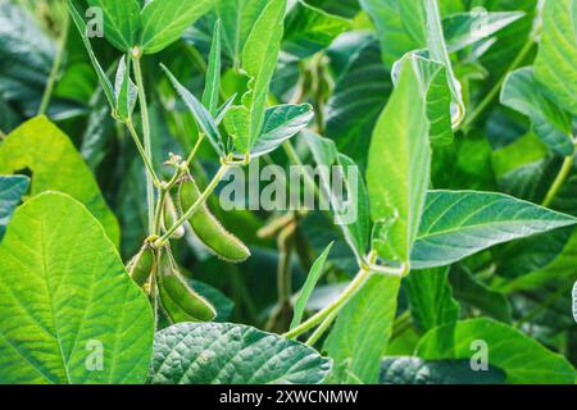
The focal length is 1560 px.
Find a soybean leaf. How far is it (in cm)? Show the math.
Position in the image: (400, 164)
Opposite edges: (395, 259), (408, 59)
Span in the image = sqrt((408 - 395)^2 + (259 - 59)^2) = 200 px
Actual span ≈ 8.6 cm
Distance from the camera = focal length * actual span / span in the image = 1560 * 8.6 / 200 = 67.1 cm
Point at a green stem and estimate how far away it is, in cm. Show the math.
Position in the image: (145, 137)
Opposite edges: (137, 53), (153, 232)
Span in the image = sqrt((153 - 137)^2 + (232 - 53)^2) = 180 px
Actual span ≈ 8.9 cm
Distance from the camera = focal length * actual span / span in the image = 1560 * 8.9 / 180 = 77.1 cm
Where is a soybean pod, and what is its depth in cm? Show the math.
Position in the image: (210, 226)
Opposite edges: (180, 186), (237, 262)
Span in the image = sqrt((237 - 180)^2 + (262 - 186)^2) = 95 px
Actual span ≈ 4.9 cm
Distance from the camera = focal length * actual span / span in the image = 1560 * 4.9 / 95 = 80.5 cm
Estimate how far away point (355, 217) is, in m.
0.76
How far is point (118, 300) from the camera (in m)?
0.71
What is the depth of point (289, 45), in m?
1.01
